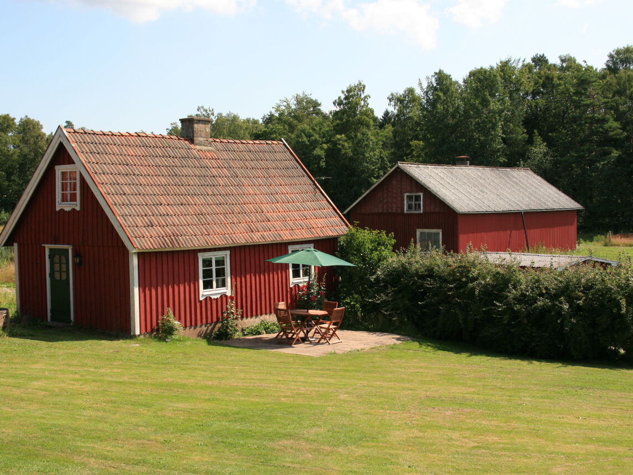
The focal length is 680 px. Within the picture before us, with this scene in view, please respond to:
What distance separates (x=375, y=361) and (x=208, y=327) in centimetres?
513

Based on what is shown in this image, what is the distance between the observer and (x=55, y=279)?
18792mm

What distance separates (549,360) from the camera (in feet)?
55.3

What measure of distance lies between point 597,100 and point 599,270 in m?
49.1

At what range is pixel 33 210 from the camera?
19289 mm

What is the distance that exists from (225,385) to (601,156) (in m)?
53.5

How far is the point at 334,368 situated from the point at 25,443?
7.49 meters

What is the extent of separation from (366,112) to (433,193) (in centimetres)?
3221

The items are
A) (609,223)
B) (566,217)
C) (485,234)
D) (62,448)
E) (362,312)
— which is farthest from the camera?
(609,223)

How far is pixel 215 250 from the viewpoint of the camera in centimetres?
1846

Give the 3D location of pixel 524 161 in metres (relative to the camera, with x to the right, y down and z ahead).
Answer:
(18.58, -6.75, 60.74)

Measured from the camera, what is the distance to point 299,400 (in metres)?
10.9

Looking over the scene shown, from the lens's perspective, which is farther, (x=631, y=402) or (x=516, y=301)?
(x=516, y=301)

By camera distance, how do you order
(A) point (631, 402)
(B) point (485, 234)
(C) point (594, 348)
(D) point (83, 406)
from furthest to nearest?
(B) point (485, 234) > (C) point (594, 348) > (A) point (631, 402) > (D) point (83, 406)

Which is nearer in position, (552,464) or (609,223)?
(552,464)

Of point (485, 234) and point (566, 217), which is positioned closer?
point (485, 234)

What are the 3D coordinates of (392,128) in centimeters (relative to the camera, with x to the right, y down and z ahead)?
(854, -1228, 7677)

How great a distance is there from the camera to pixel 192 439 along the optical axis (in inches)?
333

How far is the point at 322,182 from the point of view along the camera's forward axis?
194 feet

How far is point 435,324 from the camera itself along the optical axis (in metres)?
19.2

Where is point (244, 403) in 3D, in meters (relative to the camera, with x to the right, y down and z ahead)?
(-1.11, 2.56, 10.47)

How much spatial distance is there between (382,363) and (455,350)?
330 centimetres

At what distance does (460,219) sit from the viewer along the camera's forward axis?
30127mm
